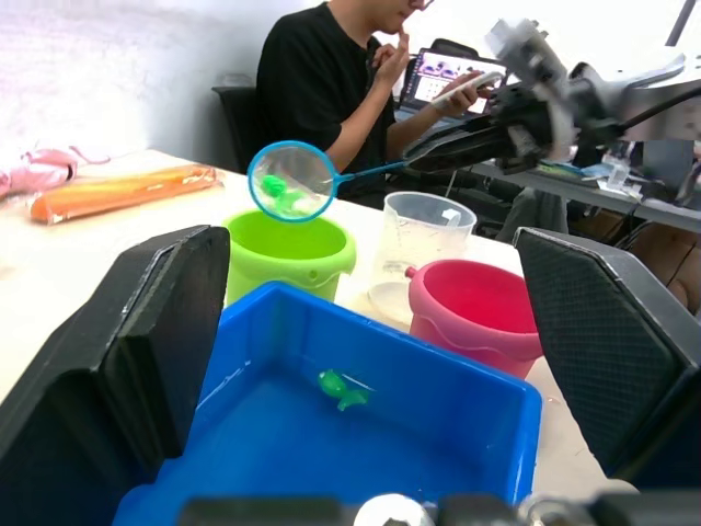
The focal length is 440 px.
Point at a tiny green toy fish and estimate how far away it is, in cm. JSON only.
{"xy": [332, 384], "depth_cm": 30.7}
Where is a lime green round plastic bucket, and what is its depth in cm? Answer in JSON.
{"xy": [264, 260], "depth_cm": 30.6}
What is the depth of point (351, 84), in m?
0.996
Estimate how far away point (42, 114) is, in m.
0.663
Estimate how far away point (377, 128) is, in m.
1.087
